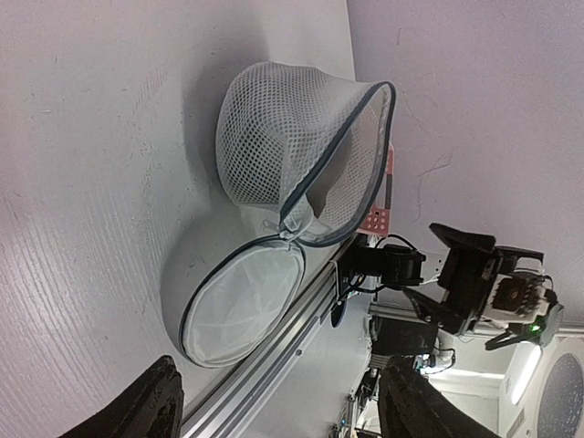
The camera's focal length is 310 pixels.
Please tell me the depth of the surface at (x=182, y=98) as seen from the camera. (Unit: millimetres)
247mm.
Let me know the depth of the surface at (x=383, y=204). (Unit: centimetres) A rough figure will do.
68cm.
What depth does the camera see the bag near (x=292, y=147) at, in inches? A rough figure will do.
9in.
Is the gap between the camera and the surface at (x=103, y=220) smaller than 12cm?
No.
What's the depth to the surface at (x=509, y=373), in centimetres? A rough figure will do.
366cm.
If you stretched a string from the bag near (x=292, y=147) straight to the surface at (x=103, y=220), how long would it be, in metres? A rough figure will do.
0.15m.
